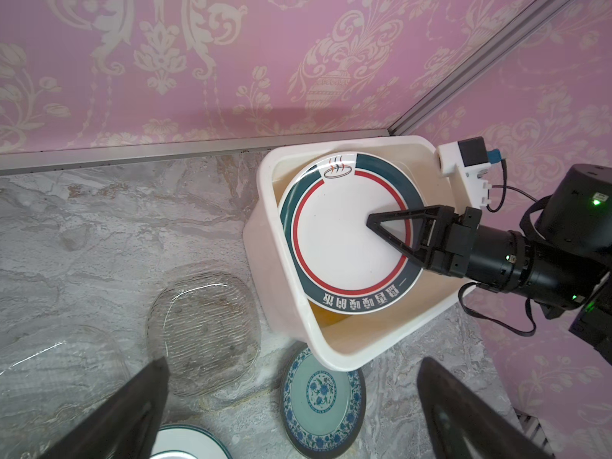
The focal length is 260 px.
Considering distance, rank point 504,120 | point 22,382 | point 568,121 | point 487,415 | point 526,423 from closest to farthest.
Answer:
point 487,415 → point 22,382 → point 568,121 → point 504,120 → point 526,423

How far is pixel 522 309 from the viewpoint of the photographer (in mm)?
601

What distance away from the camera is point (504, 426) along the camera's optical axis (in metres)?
0.066

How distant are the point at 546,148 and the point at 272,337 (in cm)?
60.5

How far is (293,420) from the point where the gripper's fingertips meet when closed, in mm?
355

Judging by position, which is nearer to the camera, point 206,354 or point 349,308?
point 349,308

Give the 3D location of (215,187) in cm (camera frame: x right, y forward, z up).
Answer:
(-15.5, 43.0, 6.7)

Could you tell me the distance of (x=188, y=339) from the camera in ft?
1.140

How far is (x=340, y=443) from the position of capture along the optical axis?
0.393 meters

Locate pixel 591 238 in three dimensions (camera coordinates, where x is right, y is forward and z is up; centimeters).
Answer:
(23.2, 22.2, -0.7)

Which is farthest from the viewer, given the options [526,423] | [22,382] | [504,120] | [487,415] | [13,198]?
[526,423]

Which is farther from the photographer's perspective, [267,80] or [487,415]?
[267,80]

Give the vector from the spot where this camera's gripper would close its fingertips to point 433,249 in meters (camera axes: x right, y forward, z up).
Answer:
(0.140, 0.184, 0.030)

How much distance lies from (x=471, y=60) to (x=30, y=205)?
79.3cm

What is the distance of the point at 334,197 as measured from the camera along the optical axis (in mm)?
326

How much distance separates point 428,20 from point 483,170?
0.888 feet

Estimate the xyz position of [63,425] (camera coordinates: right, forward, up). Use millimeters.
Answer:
(-264, 270, -200)

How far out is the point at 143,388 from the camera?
0.078m

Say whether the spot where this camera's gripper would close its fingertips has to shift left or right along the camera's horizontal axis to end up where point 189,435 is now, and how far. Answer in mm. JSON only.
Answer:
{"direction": "left", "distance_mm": 135}

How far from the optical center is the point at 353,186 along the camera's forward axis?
0.326 meters

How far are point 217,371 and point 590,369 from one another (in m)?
0.704

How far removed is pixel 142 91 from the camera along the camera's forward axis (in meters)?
0.320

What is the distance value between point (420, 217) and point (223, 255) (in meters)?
0.285

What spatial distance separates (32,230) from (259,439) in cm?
38.9

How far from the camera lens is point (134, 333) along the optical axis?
0.321 m

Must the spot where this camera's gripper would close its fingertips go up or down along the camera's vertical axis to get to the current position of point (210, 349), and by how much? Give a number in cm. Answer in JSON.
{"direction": "down", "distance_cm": 10.8}
